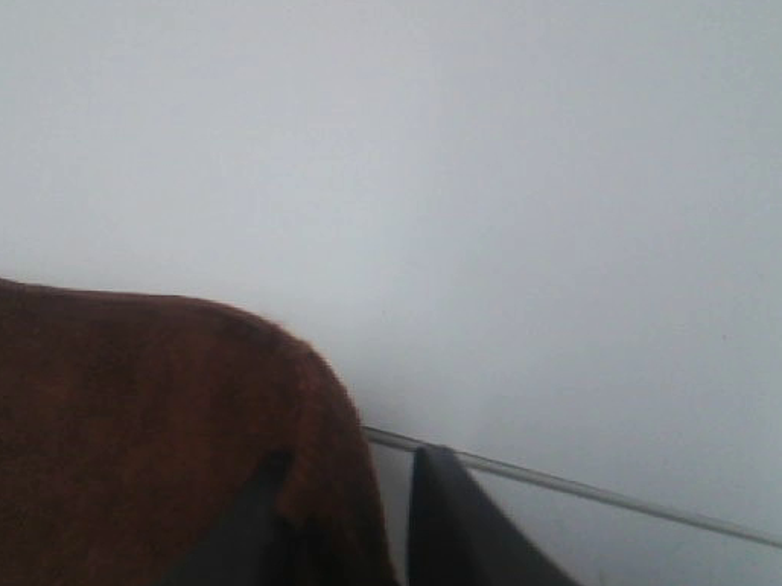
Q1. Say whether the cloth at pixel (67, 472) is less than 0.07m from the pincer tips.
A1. No.

